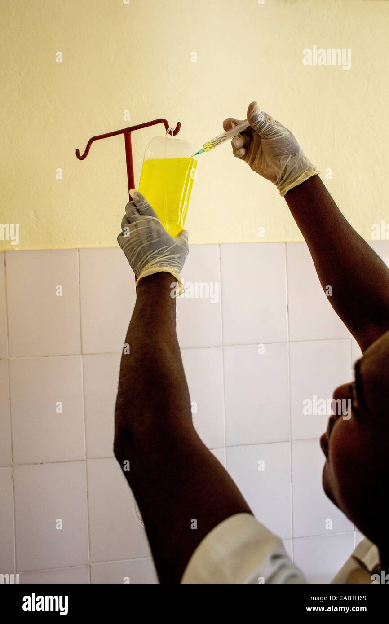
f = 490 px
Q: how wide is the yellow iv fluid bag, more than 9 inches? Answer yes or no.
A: No.
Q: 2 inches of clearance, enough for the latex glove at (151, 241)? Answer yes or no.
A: No.
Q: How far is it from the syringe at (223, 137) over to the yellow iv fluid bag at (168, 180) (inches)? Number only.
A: 5.2
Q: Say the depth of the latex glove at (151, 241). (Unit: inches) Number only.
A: 32.1
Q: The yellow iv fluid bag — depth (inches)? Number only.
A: 33.6
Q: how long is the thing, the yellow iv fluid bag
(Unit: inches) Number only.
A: 7.0
